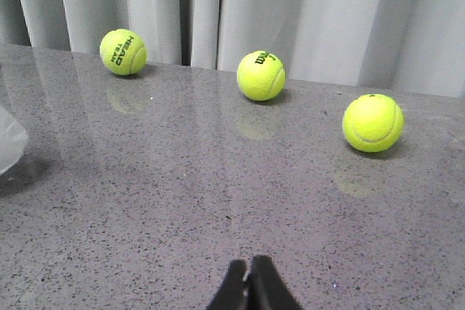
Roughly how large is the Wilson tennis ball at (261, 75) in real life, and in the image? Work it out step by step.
Real span ≈ 6.7 cm
Opposite edges: (261, 50), (261, 101)
Apparent span = 101 − 50 = 51 px
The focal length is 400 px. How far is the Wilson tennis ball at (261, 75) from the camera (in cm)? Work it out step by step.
Depth = focal length × real span / apparent span = 400 × 6.7 / 51 = 52.5 cm
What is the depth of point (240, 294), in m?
0.091
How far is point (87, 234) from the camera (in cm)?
33.6
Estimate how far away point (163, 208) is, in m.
0.369
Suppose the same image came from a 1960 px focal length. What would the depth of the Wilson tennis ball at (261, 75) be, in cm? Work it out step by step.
Depth = focal length × real span / apparent span = 1960 × 6.7 / 51 = 257.5 cm
